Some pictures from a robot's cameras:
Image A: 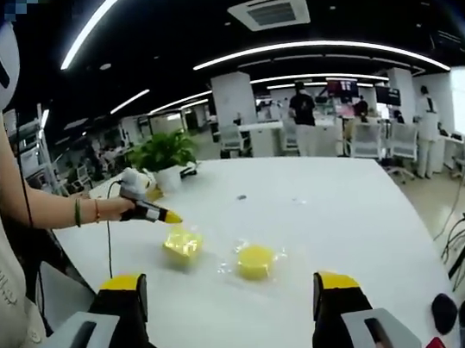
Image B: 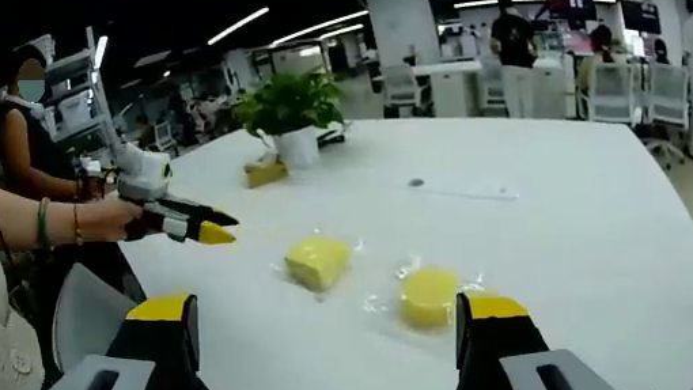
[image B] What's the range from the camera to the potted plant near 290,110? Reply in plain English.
About 87.3 centimetres.

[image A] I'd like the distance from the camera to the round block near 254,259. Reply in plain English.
36.7 centimetres from the camera.

